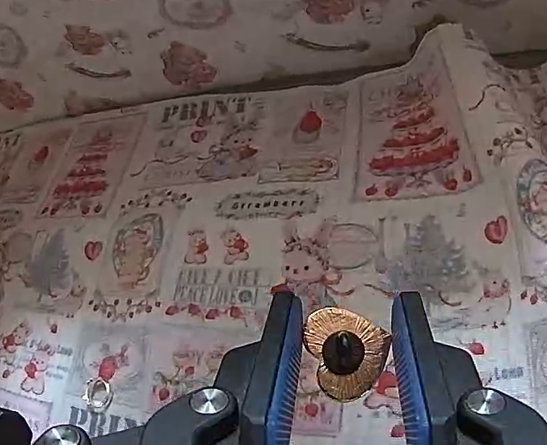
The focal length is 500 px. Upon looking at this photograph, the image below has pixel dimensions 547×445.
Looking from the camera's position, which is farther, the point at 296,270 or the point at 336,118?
the point at 336,118

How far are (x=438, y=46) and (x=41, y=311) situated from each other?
0.710 ft

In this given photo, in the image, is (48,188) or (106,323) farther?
(48,188)

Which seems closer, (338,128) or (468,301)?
(468,301)

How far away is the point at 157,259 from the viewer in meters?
0.207

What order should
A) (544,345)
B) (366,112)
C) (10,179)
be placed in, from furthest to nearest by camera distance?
(10,179)
(366,112)
(544,345)

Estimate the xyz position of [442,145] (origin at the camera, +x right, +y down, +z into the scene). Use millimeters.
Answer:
(67, -31, 189)

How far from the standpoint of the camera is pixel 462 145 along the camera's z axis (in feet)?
0.581

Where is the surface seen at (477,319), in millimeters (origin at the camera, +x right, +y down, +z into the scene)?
(65, 33, 150)

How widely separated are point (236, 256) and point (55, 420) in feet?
0.350

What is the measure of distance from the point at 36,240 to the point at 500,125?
22.4 cm

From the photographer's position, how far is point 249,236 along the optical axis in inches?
7.83

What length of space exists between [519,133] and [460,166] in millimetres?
28

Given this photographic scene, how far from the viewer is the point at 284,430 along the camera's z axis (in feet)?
0.283

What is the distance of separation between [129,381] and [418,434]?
13.5 centimetres

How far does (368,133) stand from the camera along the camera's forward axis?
21.2 cm

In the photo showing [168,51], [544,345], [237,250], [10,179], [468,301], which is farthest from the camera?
[10,179]

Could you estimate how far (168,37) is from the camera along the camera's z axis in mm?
239

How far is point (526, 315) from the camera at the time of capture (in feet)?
0.453

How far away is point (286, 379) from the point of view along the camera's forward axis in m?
0.094

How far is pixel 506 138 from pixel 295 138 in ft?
0.327

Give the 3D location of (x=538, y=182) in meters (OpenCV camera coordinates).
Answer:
(0.086, -0.012, 0.145)

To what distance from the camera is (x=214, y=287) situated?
19.3cm
